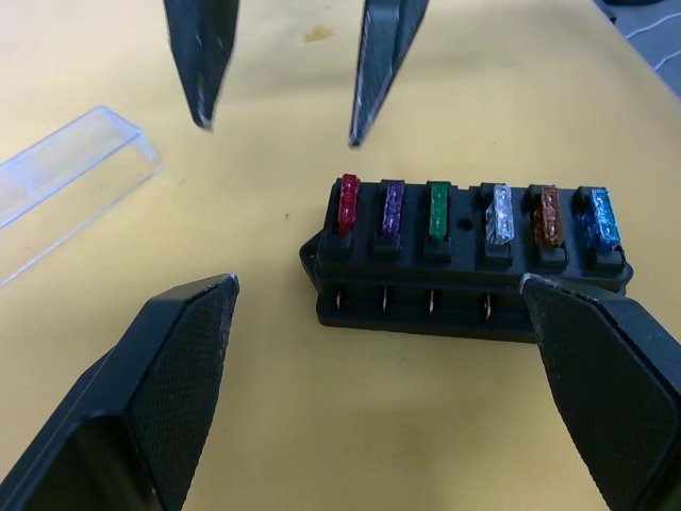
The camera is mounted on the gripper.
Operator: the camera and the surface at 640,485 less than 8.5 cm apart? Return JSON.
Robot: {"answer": true}
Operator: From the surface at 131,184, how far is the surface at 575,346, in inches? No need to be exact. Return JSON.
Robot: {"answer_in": 7}
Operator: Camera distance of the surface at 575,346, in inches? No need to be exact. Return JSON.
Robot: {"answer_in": 3}
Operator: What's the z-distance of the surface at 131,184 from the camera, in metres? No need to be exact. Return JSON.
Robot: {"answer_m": 0.19}
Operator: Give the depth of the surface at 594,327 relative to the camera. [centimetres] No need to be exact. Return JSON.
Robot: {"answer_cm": 7}
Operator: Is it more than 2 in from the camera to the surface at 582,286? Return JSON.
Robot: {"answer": true}
